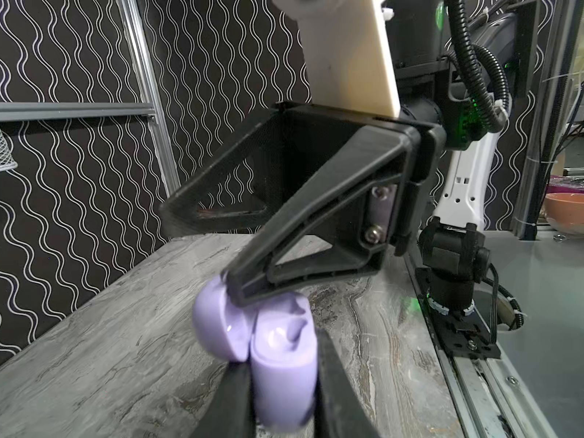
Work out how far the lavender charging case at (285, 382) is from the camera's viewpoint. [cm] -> 6.8 centimetres
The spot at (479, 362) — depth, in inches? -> 14.1 inches
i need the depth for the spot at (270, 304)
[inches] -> 3.5 inches
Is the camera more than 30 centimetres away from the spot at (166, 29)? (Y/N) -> Y
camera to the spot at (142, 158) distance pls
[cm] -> 74.8 centimetres
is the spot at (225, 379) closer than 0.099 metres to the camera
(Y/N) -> Y
